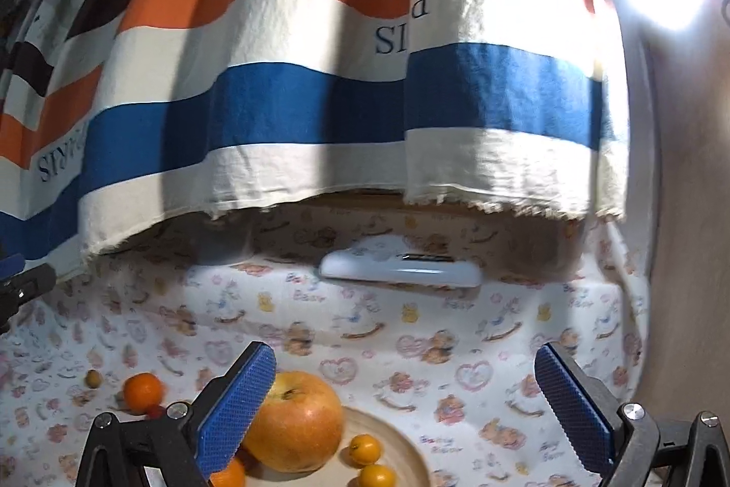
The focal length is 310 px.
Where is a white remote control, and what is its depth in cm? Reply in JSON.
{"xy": [401, 270], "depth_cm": 25.7}
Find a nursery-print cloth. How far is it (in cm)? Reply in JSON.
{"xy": [457, 357], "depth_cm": 28.4}
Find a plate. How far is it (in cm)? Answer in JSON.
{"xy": [406, 465], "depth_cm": 20.6}
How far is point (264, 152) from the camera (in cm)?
19.9
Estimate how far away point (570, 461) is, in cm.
24.1
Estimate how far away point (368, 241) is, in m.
0.360
